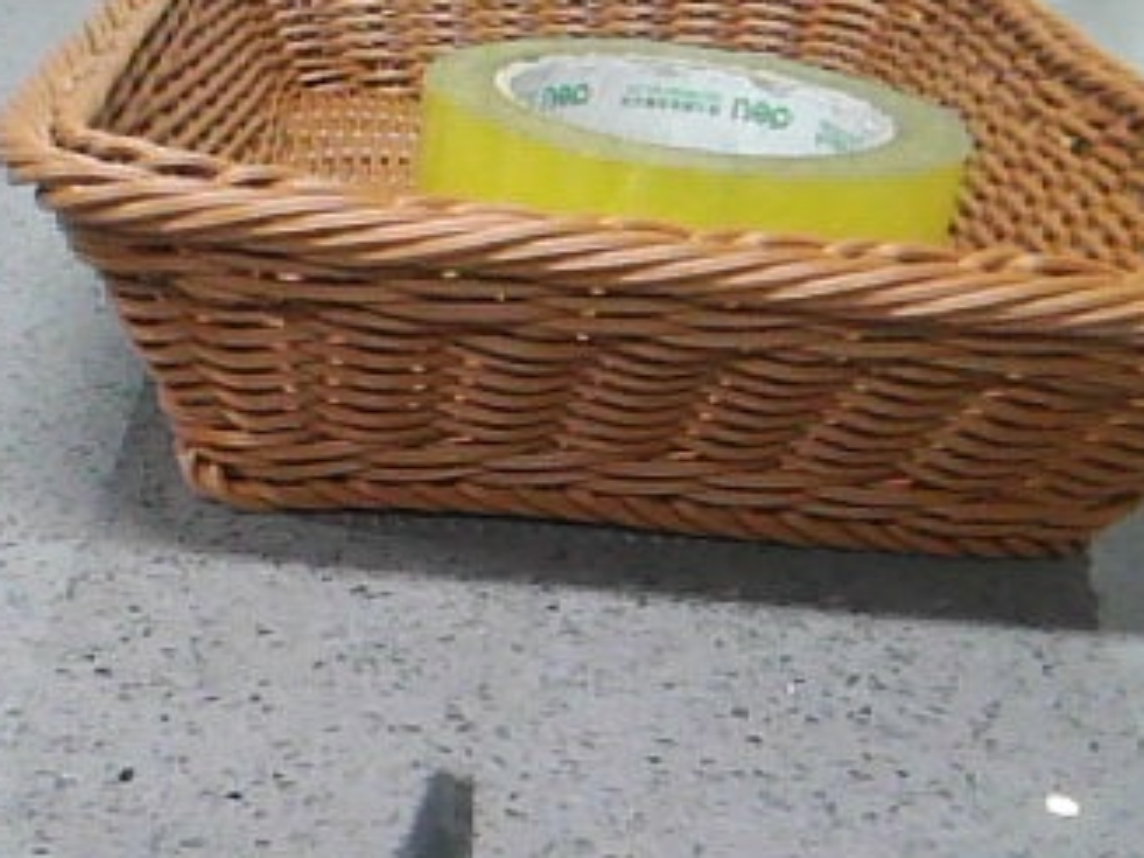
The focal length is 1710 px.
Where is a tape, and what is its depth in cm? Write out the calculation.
Location: (869, 159)
Edge pixels: (425, 109), (965, 163)
Span in pixels = √((965 - 425)² + (163 - 109)²) = 543 px
True span ≈ 10.2 cm
Depth = focal length · true span / span in pixels = 1710 · 10.2 / 543 = 32.1 cm
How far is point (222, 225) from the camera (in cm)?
25.5
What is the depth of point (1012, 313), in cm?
25.9
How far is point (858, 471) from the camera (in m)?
0.30
